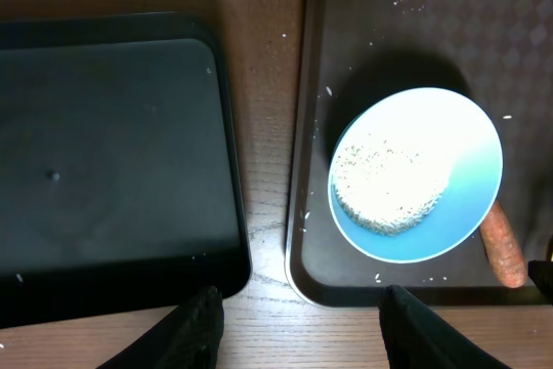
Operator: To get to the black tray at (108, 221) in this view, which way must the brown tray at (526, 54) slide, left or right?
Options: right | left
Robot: left
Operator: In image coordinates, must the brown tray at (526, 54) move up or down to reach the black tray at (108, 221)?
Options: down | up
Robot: down
